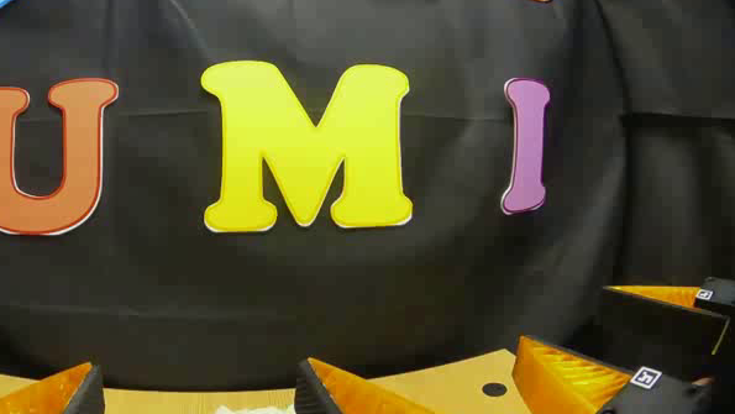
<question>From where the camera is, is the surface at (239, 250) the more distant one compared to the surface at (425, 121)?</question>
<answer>No</answer>
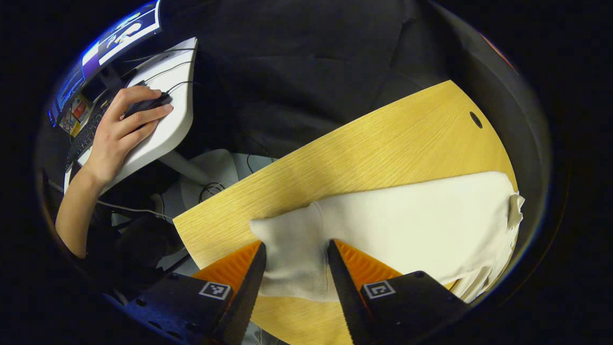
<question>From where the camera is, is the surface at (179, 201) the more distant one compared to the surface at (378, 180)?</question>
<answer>Yes</answer>
